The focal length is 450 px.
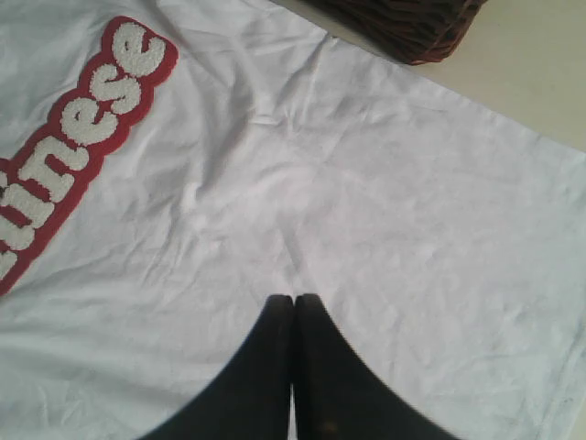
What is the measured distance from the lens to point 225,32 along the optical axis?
385mm

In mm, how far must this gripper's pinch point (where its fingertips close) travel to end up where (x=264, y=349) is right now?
33

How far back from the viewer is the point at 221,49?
383mm

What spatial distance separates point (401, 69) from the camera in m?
0.374

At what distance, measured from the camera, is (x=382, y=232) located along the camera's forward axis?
0.350 m

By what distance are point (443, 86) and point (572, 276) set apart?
174 mm

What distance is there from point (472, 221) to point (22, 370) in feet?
1.184

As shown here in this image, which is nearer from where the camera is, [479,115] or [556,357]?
[556,357]

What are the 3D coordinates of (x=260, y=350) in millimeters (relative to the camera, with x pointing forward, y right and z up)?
(87, -6, -28)

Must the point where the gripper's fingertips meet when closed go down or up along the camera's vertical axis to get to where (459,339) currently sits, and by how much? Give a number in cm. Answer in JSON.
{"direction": "down", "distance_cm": 6.9}

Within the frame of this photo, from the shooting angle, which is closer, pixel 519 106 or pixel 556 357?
pixel 556 357

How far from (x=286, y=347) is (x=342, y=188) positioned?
0.274 m

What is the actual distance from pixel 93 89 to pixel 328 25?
20.5 cm

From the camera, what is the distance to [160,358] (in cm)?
34.3

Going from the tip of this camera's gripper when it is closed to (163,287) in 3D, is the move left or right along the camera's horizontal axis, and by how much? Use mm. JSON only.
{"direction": "left", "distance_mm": 99}

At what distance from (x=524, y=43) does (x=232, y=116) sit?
0.811ft

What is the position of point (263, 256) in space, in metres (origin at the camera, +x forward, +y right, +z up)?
(0.350, -0.022, -0.042)

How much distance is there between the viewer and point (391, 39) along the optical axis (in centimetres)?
36.1

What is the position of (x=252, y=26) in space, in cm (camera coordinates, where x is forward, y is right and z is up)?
(38.5, -3.3, 14.9)

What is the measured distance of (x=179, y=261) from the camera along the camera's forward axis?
0.354 m

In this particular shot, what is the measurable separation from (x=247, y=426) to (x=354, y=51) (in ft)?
1.171

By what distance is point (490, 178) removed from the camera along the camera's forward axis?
35.4 centimetres

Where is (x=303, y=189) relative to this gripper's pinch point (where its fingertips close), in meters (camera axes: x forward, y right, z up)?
(0.238, 0.010, 0.042)

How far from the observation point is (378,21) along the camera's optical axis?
35.0cm
